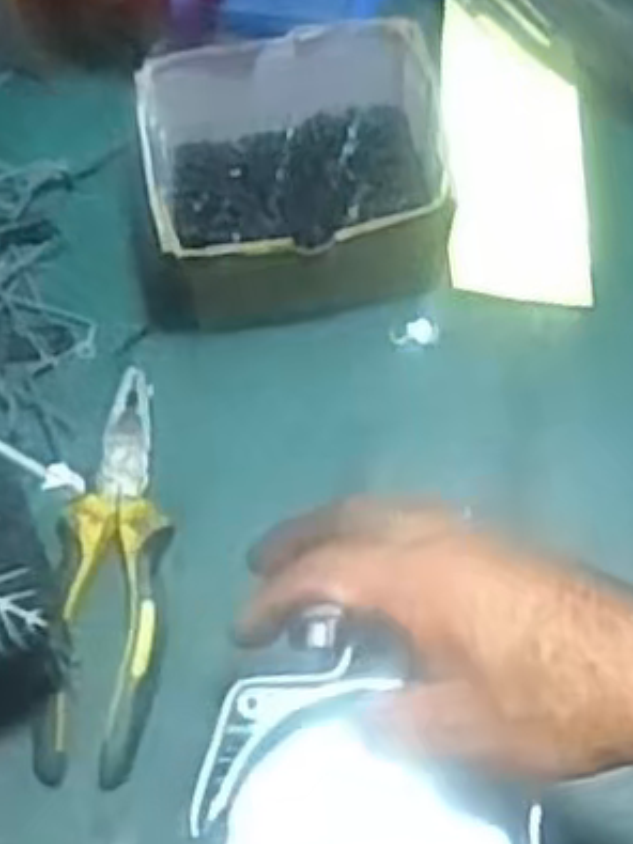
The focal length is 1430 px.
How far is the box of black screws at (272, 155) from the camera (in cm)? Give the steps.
Opposite edges: (139, 177), (450, 177)
Real size parallel to the image plane ≈ 15.9 cm
Apparent size = 450 - 139 = 311 px
Distance = focal length * real size / apparent size = 1430 * 15.9 / 311 = 73.1 cm
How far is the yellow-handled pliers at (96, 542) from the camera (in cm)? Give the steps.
Opposite edges: (152, 389), (99, 785)
Real size parallel to the image plane ≈ 19.7 cm
Apparent size = sqrt((152 - 99)^2 + (785 - 389)^2) = 400 px
Distance = focal length * real size / apparent size = 1430 * 19.7 / 400 = 70.4 cm
